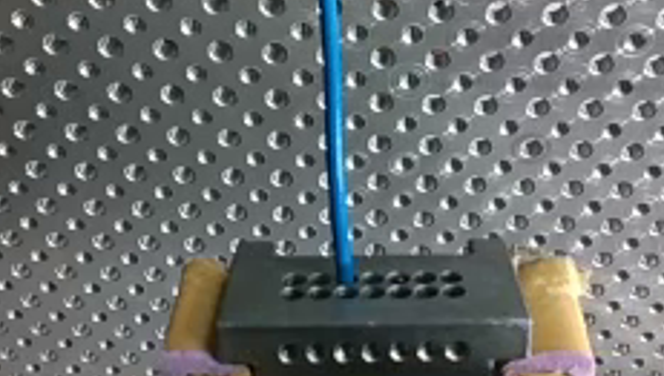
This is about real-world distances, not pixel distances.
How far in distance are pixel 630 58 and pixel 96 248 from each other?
0.238 meters

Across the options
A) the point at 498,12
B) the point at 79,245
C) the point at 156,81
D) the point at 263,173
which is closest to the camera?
the point at 498,12

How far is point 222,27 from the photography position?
0.312m

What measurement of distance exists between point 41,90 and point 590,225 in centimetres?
22.8

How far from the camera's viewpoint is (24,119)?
1.128ft

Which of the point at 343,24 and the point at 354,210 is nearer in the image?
the point at 343,24

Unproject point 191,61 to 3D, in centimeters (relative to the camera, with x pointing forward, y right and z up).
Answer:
(32.2, -5.2, 4.7)

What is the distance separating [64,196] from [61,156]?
0.022m

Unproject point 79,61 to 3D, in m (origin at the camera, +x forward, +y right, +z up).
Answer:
(0.325, -0.094, 0.047)

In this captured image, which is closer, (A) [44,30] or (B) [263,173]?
(A) [44,30]

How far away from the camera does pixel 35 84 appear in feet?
1.092

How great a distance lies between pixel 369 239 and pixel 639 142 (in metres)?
0.120

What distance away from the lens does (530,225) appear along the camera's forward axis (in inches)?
14.39

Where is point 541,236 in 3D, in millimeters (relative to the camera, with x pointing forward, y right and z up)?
(370, 90, -21)

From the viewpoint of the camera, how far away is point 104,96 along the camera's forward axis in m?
0.335

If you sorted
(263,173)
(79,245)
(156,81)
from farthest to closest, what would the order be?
(79,245) → (263,173) → (156,81)

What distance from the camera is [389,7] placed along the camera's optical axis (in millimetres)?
306

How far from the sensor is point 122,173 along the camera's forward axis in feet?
1.179

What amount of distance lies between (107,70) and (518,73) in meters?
0.153

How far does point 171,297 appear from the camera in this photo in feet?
1.339

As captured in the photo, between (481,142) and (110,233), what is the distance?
16.5 centimetres

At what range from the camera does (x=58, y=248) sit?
39.0cm

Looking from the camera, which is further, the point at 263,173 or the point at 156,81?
the point at 263,173
